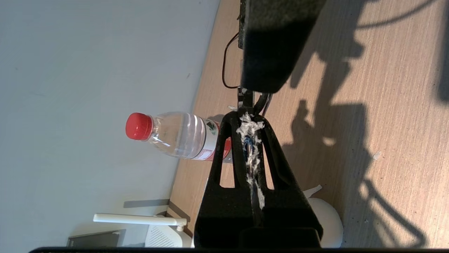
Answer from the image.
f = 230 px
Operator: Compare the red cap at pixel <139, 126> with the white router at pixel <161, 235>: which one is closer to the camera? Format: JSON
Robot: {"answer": "red cap"}
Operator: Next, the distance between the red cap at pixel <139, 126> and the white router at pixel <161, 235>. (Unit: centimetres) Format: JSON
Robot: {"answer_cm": 30.9}
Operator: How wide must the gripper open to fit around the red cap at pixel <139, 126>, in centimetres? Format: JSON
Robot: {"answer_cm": 3.2}
